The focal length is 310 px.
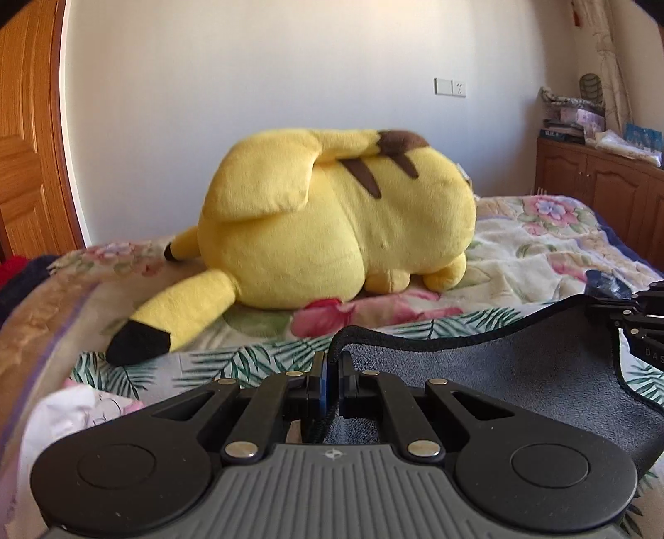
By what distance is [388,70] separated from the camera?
109.8cm

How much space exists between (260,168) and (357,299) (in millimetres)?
200

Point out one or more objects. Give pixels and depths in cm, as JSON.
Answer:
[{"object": "bed", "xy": [539, 265], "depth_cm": 45.1}, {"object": "yellow plush toy", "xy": [332, 216], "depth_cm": 34.8}, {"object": "grey towel", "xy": [518, 373], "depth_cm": 17.7}, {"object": "wall switch", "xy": [446, 88], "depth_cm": 115.1}]

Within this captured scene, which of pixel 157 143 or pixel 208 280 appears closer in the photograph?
pixel 208 280

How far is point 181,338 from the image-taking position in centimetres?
28.4

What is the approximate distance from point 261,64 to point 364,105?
485 mm

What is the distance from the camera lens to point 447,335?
0.289m

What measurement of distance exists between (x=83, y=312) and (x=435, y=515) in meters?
0.492

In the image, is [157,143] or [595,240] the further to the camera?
[157,143]

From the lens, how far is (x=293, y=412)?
0.093 meters

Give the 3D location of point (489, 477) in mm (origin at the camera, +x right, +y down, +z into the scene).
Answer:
(31, 38, 47)

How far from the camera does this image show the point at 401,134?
0.366 meters

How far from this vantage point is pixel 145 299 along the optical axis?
15.83 inches

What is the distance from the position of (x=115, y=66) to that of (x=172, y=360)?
59.51 inches

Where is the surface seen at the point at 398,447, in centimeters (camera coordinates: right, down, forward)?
(1.4, 3.6, 6.2)

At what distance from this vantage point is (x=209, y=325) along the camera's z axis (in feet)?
1.083

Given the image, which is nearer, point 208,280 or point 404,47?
point 208,280

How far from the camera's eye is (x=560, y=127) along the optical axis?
111.2cm
